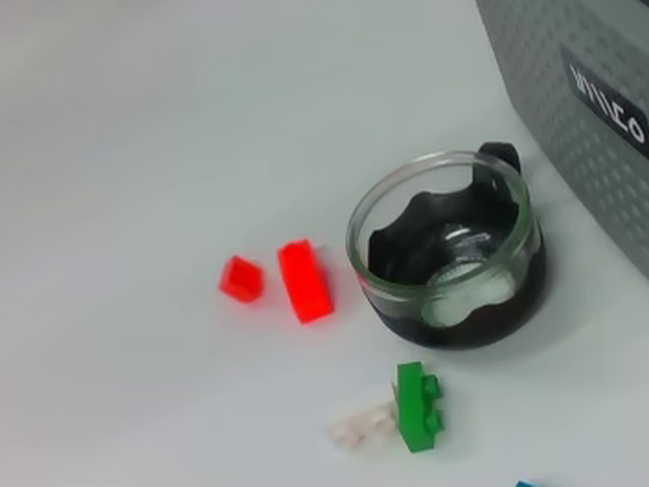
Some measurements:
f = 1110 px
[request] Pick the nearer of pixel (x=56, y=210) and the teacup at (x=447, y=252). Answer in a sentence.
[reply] Depth-wise, of pixel (x=56, y=210) and the teacup at (x=447, y=252), the nearer is the teacup at (x=447, y=252).
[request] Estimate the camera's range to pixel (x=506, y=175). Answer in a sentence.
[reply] The estimated depth of pixel (x=506, y=175) from the camera is 433 mm.
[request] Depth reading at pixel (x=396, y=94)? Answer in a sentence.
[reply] Looking through the camera, pixel (x=396, y=94) is about 573 mm away.
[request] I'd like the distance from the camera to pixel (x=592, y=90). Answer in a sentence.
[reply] Looking through the camera, pixel (x=592, y=90) is about 361 mm away.
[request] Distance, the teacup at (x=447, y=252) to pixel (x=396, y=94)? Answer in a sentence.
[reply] A string stretched from the teacup at (x=447, y=252) to pixel (x=396, y=94) would measure 134 mm.
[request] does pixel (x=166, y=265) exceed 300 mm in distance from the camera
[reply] Yep
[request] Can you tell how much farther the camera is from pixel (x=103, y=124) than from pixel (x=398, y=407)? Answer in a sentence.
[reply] The extra depth of pixel (x=103, y=124) over pixel (x=398, y=407) is 238 mm.
